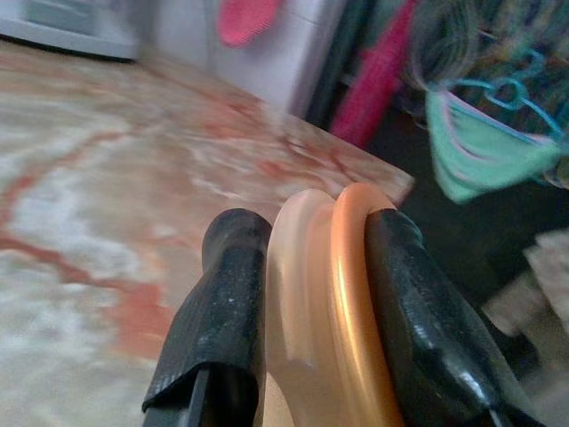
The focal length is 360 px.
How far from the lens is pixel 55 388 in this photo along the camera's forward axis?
7.67 inches

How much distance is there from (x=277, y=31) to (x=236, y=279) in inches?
34.57

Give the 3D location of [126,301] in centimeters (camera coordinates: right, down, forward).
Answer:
(-11.4, 6.2, 25.1)

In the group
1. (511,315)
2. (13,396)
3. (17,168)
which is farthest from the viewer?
(511,315)

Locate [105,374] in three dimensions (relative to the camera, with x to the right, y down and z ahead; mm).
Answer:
(-107, 94, 208)

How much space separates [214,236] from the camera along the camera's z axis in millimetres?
100

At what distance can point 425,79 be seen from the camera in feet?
2.489

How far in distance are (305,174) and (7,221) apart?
33.6 cm

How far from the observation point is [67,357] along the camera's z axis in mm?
209

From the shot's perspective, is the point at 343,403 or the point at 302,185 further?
the point at 302,185

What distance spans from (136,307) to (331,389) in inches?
8.51

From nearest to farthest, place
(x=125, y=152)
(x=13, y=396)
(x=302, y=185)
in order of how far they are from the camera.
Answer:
(x=13, y=396) < (x=125, y=152) < (x=302, y=185)

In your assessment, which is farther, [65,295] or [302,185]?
[302,185]

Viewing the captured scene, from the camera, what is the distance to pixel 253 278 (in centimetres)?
7.2

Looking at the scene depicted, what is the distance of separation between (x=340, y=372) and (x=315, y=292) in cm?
1.7

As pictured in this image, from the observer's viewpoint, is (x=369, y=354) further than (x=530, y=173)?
No

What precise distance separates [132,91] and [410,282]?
59.1 centimetres

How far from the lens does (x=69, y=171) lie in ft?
1.138

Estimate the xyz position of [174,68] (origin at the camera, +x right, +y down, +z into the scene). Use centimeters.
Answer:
(-23.2, -29.3, 72.9)

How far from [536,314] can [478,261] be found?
154 millimetres

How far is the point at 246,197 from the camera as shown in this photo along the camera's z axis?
0.408m

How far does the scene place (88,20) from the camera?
61.2cm

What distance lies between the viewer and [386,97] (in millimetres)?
774
